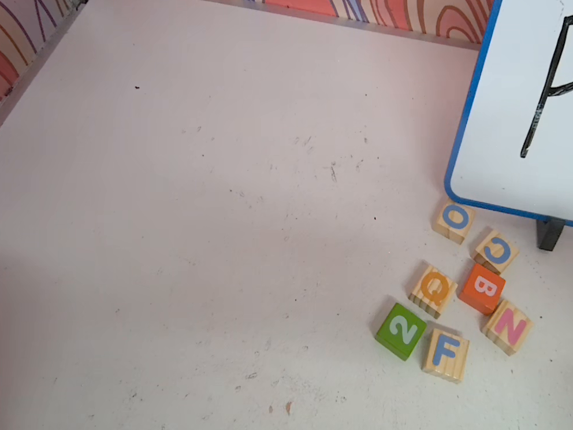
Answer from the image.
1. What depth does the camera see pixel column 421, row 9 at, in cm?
It's roughly 48.1 centimeters from the lens.
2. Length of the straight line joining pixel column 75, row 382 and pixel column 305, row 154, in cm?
About 25.0 centimeters, straight-line.
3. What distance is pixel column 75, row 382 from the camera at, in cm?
30.8 centimeters.
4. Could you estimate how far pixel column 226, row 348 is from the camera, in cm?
30.8 centimeters or so.
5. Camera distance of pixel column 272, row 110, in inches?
Roughly 16.7 inches.
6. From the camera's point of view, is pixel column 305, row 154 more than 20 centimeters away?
Yes.
